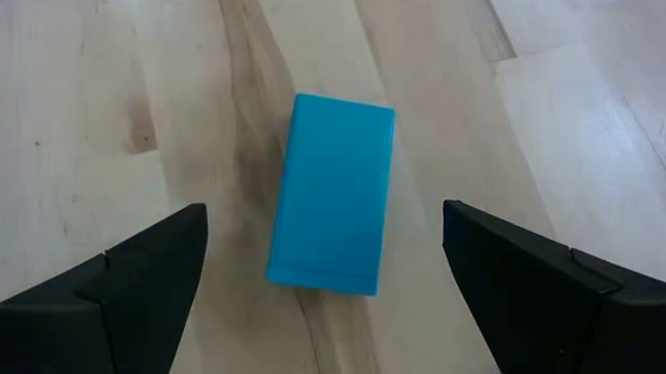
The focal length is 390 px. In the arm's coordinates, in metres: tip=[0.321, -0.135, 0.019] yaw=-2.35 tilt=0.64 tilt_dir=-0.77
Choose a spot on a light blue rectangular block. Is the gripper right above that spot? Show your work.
Light blue rectangular block: pixel (333, 194)
Where the gripper would land: (329, 228)
Error right in the picture ≈ 0.001 m
Error up in the picture ≈ 0.011 m
Picture right, in the arm's axes = (cos(yaw), sin(yaw)) = (cos(-2.35), sin(-2.35)) = (-0.703, -0.711)
Picture up, in the arm's axes = (-sin(yaw), cos(yaw)) = (0.711, -0.703)
Move = error right × picture right + error up × picture up = 0.001 × (-0.703, -0.711) + 0.011 × (0.711, -0.703) = (0.007, -0.008) m
New position = tip + move = (0.321, -0.135) + (0.007, -0.008) = (0.328, -0.143) m
Distance to move = √(0.007² + (-0.008)²) = 0.011 m
Lined up (within 0.02 m)? 0.011 < 0.02, so yes
